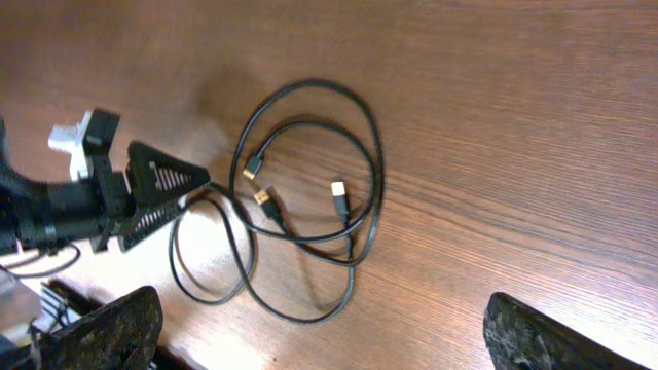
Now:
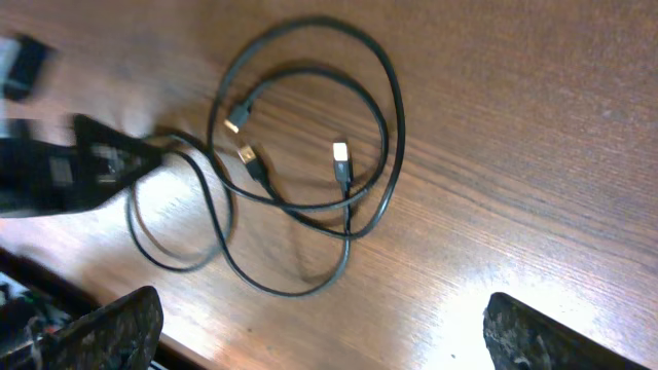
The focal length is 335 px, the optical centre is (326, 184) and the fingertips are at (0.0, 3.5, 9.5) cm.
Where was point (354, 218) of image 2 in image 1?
[355, 246]
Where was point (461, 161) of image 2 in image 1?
[441, 188]
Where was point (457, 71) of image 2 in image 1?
[425, 111]
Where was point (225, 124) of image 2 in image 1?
[243, 173]
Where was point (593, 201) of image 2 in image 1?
[568, 216]
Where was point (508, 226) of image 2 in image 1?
[493, 245]
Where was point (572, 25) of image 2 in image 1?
[519, 63]
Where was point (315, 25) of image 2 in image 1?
[307, 85]
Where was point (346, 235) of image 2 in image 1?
[349, 263]
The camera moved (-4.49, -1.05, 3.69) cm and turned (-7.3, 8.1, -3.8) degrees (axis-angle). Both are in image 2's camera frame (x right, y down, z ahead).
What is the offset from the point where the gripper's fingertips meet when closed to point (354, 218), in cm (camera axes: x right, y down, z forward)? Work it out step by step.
Same point in image 1: (355, 246)
Lens distortion: small
Corrected for the turn = (355, 246) rotated by (7.3, -8.1, 3.8) degrees = (305, 203)
Shift in x = 305 - 354 = -49 px
Pixels from centre = 305 - 326 = -21 px
Depth = (focal length * move right - pixels from centre * move ahead) / shift = (335 * (-4.49) - (-21) * 3.69) / (-49) = (-1504.15 - (-77.49)) / (-49) = -1426.66 / (-49) = 29.1 cm
Right of the camera = (x - centre x) * depth / focal length = (354 - 326) * 29.1 / 335 = 2.4 cm
Down from the camera = (y - centre y) * depth / focal length = (218 - 184) * 29.1 / 335 = 3.0 cm
Offset = (right, down, depth) - fingertips = (2.4, 3.0, 29.1) - (0.0, 3.5, 9.5) = (2.4, -0.5, 19.6) cm
Between the fingers? no
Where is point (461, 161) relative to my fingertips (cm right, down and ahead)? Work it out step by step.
Same point in image 1: (441, 188)
Lens distortion: small
Corrected for the turn = (441, 188) rotated by (7.3, -8.1, 3.8) degrees = (392, 152)
Shift in x = 392 - 461 = -69 px
Pixels from centre = 392 - 326 = 66 px
Depth = (focal length * move right - pixels from centre * move ahead) / shift = (335 * (-4.49) - 66 * 3.69) / (-69) = (-1504.15 - 243.54) / (-69) = -1747.69 / (-69) = 25.3 cm
Right of the camera = (x - centre x) * depth / focal length = (461 - 326) * 25.3 / 335 = 10.2 cm
Down from the camera = (y - centre y) * depth / focal length = (161 - 184) * 25.3 / 335 = -1.7 cm
Offset = (right, down, depth) - fingertips = (10.2, -1.7, 25.3) - (0.0, 3.5, 9.5) = (10.2, -5.2, 15.8) cm
Between the fingers? no
